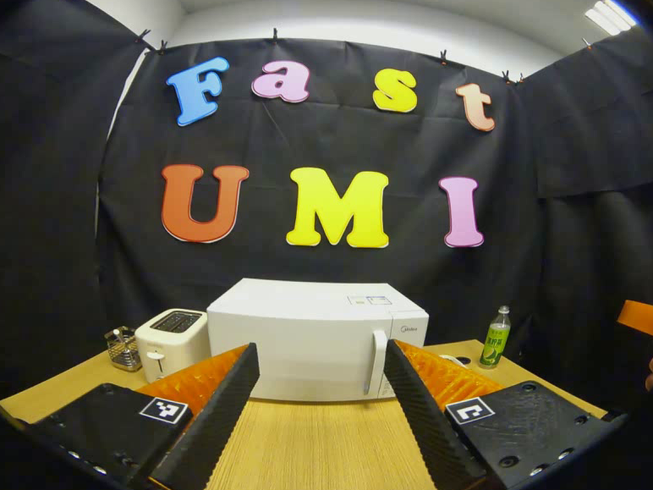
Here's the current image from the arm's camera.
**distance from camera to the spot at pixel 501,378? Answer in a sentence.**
The distance between the lens and the spot at pixel 501,378 is 520 mm.

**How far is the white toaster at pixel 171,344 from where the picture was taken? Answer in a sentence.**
The white toaster at pixel 171,344 sits 425 mm from the camera.

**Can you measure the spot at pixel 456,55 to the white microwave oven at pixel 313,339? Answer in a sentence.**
Taking depth into account, the spot at pixel 456,55 and the white microwave oven at pixel 313,339 are 1555 mm apart.

